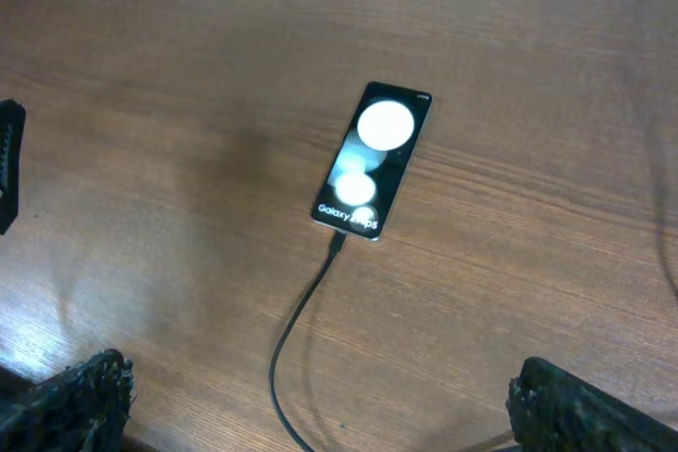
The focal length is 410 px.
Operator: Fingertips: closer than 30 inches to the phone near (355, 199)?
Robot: Yes
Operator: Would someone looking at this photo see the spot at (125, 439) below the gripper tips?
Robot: Yes
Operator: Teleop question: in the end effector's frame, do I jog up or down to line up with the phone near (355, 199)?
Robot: Down
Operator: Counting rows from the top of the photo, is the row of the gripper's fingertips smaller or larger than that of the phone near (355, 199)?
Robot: Larger
